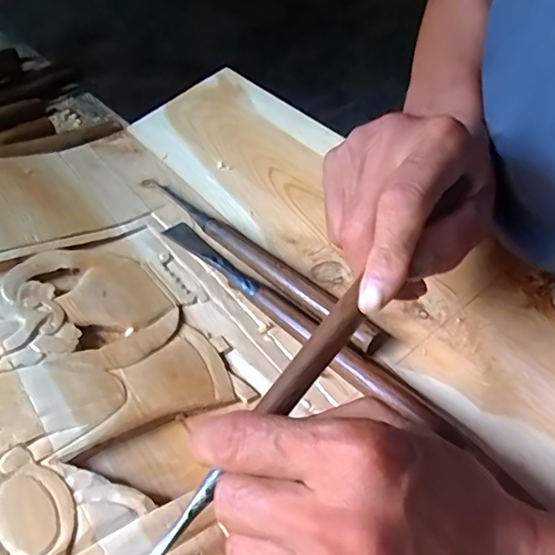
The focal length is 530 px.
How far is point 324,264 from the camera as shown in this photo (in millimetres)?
374

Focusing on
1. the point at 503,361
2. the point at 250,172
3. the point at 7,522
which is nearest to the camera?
the point at 7,522

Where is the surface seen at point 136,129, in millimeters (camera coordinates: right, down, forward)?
(-138, -144, 516)

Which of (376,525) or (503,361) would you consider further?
(503,361)

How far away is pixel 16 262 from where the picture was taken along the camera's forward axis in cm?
35.0

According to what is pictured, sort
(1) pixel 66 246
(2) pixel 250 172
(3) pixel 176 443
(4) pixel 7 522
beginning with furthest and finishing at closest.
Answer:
(2) pixel 250 172, (1) pixel 66 246, (3) pixel 176 443, (4) pixel 7 522

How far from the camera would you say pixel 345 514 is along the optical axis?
167 mm

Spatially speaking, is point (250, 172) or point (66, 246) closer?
point (66, 246)

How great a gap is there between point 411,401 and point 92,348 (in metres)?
0.179

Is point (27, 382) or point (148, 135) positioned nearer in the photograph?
point (27, 382)

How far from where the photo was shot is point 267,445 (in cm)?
18.9

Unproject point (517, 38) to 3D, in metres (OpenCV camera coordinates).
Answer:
(0.126, -0.126, 0.280)

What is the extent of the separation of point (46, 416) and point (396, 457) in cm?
17.5

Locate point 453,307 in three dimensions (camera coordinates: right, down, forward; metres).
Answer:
(0.109, 0.019, 0.333)

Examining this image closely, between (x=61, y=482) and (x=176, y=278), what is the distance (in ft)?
0.531

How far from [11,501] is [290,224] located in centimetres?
25.5

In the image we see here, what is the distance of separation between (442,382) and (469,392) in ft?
0.049

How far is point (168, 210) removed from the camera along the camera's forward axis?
42.3 centimetres

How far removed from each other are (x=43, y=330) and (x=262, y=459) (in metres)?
0.176

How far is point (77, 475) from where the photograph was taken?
239 millimetres

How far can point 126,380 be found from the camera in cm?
28.8

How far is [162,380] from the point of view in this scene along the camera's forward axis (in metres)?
0.294

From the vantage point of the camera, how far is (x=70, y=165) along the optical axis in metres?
0.466
